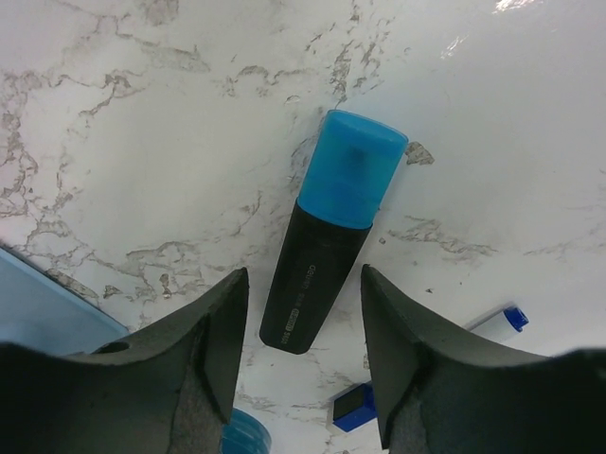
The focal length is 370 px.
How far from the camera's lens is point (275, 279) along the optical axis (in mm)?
146

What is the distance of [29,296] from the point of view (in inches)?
6.42

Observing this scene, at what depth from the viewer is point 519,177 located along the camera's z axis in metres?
0.123

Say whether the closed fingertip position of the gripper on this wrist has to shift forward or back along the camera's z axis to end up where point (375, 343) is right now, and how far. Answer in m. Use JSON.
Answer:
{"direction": "back", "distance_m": 0.036}

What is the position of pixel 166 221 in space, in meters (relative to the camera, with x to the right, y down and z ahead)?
(-0.058, -0.003, 0.151)

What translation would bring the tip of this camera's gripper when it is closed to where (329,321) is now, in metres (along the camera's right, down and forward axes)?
(0.011, 0.023, 0.018)

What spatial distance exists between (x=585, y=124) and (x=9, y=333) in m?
0.222

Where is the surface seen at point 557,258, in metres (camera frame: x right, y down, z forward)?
(0.092, 0.011, 0.136)

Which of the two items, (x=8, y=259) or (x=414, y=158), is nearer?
(x=414, y=158)

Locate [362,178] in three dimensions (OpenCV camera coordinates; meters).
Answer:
(0.016, -0.015, 0.114)

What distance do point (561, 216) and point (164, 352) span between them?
132mm

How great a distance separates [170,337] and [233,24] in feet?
0.296

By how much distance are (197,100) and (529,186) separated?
0.115 meters

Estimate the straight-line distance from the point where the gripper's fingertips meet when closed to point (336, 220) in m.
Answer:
0.037

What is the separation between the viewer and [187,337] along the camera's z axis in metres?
0.080

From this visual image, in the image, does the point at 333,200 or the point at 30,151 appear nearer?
the point at 333,200

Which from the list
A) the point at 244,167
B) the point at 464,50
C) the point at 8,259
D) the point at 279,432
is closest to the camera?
the point at 464,50

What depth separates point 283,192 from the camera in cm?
13.7

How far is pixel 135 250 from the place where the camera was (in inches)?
6.32

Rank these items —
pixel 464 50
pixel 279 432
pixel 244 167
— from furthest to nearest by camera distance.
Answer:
1. pixel 279 432
2. pixel 244 167
3. pixel 464 50

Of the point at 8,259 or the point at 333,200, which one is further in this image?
the point at 8,259

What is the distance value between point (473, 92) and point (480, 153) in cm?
2.0

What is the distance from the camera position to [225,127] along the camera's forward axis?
127 millimetres

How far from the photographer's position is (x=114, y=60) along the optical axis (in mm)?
120

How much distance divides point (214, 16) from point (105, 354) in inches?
3.81

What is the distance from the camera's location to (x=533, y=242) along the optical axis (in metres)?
0.134

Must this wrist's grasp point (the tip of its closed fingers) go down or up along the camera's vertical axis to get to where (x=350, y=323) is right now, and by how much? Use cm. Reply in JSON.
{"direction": "down", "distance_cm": 2.4}
